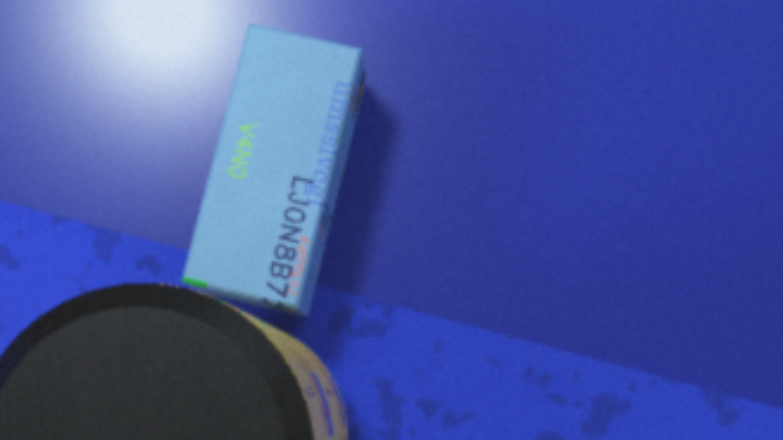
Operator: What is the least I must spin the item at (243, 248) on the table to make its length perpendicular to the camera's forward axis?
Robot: 77°.
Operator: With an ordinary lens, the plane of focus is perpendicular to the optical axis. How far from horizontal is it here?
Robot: 7°.
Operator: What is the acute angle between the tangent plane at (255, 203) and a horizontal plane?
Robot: 0°.
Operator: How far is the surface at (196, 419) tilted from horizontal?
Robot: 0°.
